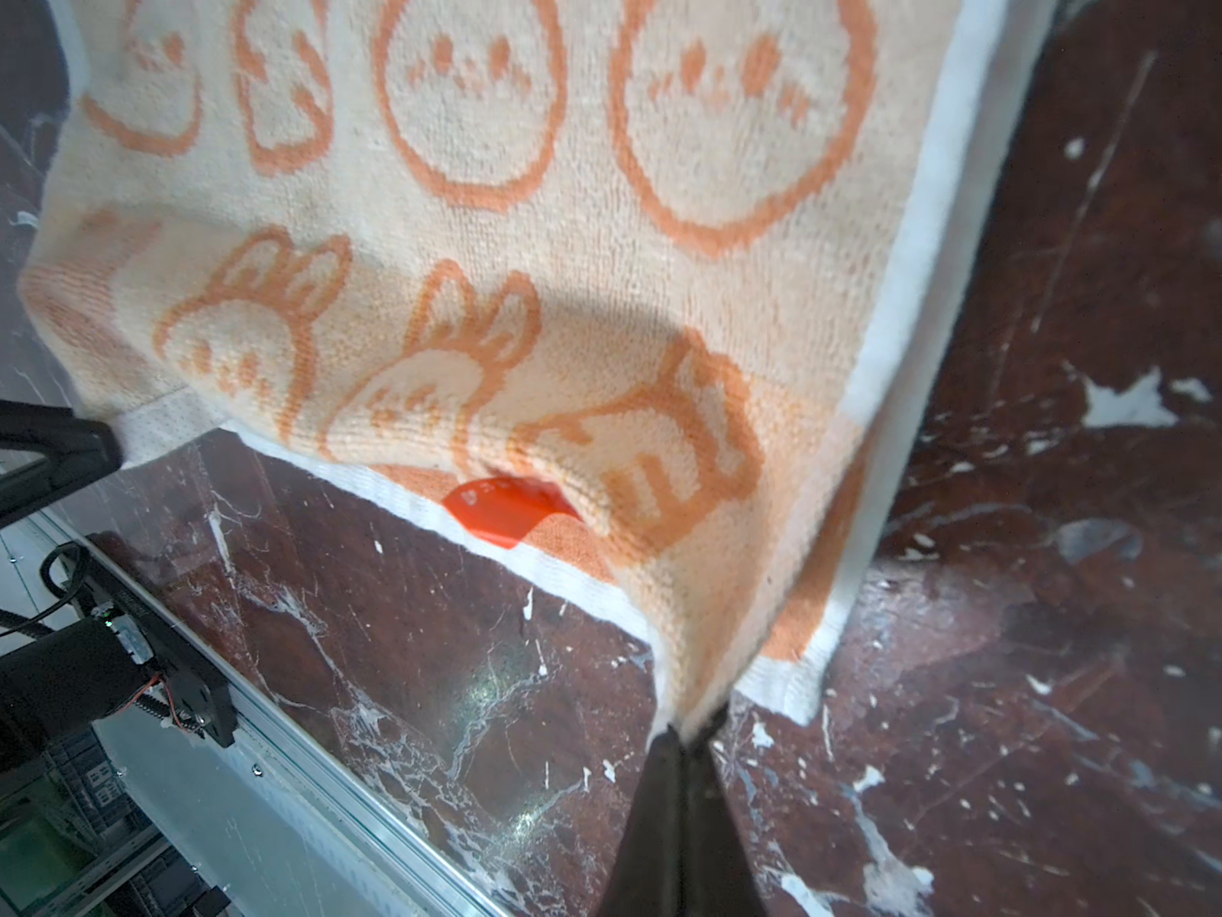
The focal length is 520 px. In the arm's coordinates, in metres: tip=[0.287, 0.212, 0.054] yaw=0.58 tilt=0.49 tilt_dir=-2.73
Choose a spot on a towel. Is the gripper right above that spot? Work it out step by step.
Towel: pixel (547, 262)
Where the gripper would land: (749, 612)
Offset right in the image ≈ -0.049 m
Offset up in the image ≈ 0.077 m
Image right, in the arm's axes = (cos(yaw), sin(yaw)) = (cos(0.58), sin(0.58)) = (0.836, 0.548)
Image up, in the arm's axes = (-sin(yaw), cos(yaw)) = (-0.548, 0.836)
Move = offset right · image right + offset up · image up = -0.049 · (0.836, 0.548) + 0.077 · (-0.548, 0.836) = (-0.083, 0.038) m
New position = tip + move = (0.287, 0.212) + (-0.083, 0.038) = (0.204, 0.250) m
Distance to move = √((-0.083)² + 0.038²) = 0.091 m
Lined up (within 0.02 m)? 0.091 ≥ 0.02, so no
